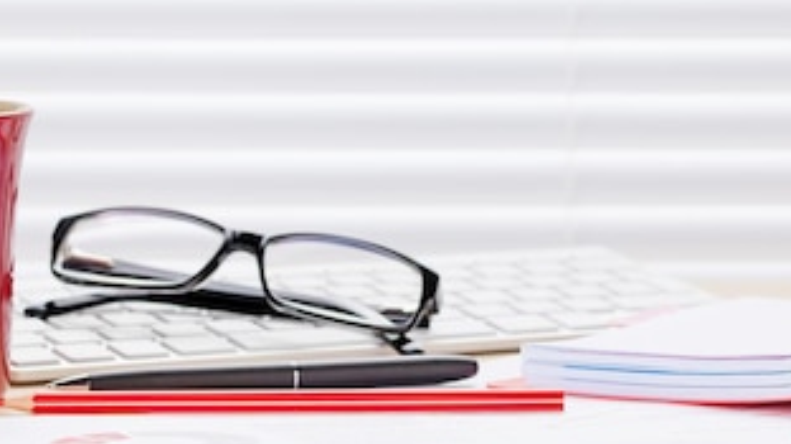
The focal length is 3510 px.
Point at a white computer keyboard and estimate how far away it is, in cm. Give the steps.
Location: (457, 326)
Edge pixels: (11, 356), (700, 290)
Apparent size = √((700 - 11)² + (356 - 290)²) = 692 px
Actual size ≈ 24.7 cm
Depth = focal length × actual size / apparent size = 3510 × 24.7 / 692 = 125.3 cm
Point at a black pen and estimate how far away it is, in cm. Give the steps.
Location: (285, 376)
Edge pixels: (51, 386), (477, 366)
Apparent size = √((477 - 51)² + (386 - 366)²) = 426 px
Actual size ≈ 13.6 cm
Depth = focal length × actual size / apparent size = 3510 × 13.6 / 426 = 112.1 cm
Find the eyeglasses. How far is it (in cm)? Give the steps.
Location: (280, 267)
Edge pixels: (51, 247), (437, 293)
Apparent size = √((437 - 51)² + (293 - 247)²) = 389 px
Actual size ≈ 15.0 cm
Depth = focal length × actual size / apparent size = 3510 × 15.0 / 389 = 135.3 cm
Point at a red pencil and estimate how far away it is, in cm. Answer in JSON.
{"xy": [287, 399], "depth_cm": 110.1}
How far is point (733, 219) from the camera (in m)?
1.612
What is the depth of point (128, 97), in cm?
159.7
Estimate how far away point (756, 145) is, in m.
1.610
